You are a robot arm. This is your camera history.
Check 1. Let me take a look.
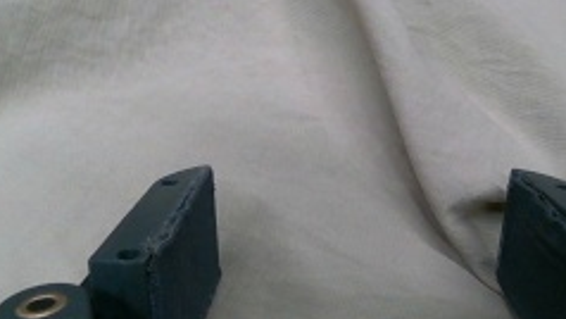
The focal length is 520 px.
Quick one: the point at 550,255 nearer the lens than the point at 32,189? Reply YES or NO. YES
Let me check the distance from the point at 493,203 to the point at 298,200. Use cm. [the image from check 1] ~3.7 cm
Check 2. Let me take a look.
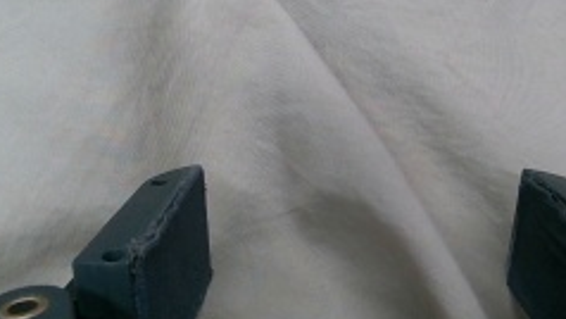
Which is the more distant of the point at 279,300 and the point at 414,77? the point at 414,77
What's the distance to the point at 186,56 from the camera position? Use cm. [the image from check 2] ~16.4 cm
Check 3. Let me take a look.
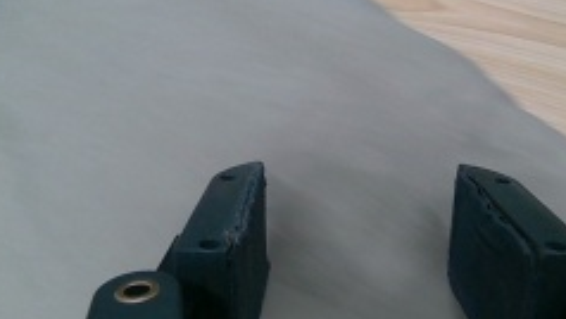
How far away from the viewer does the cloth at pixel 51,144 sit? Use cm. ~20.1 cm
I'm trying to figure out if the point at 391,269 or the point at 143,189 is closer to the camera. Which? the point at 391,269
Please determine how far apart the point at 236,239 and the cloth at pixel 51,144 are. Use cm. ~14.8 cm
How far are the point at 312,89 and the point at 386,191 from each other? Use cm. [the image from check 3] ~5.4 cm
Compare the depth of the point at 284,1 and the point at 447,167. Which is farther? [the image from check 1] the point at 284,1
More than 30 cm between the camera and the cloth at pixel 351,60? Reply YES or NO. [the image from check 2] NO
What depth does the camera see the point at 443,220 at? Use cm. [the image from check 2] ~12.7 cm
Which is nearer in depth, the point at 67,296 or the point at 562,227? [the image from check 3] the point at 562,227
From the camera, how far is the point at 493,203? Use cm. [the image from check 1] ~9.6 cm
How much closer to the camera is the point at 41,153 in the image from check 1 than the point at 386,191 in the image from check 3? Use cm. 5.3 cm
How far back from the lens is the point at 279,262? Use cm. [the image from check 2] ~12.9 cm
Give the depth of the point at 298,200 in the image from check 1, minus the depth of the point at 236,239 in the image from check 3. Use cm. 2.1 cm
